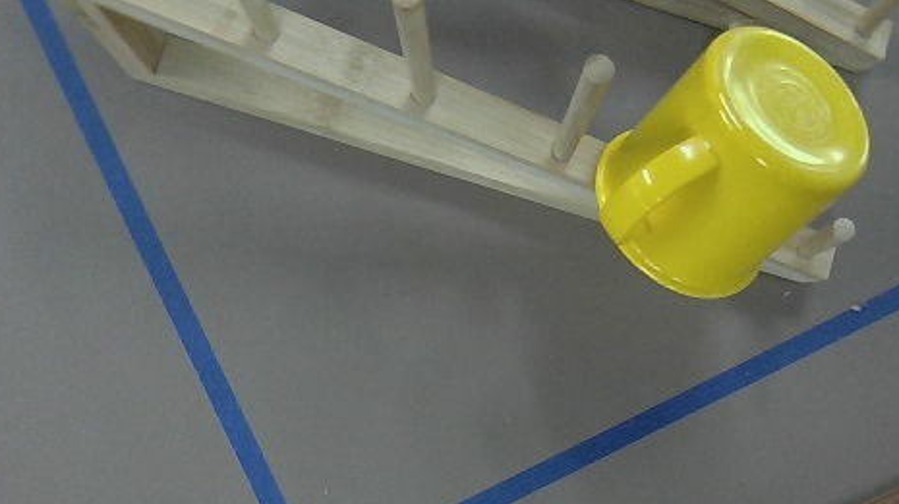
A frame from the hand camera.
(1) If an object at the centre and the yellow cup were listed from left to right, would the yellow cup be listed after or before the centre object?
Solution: after
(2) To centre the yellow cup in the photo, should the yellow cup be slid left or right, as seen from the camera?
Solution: left
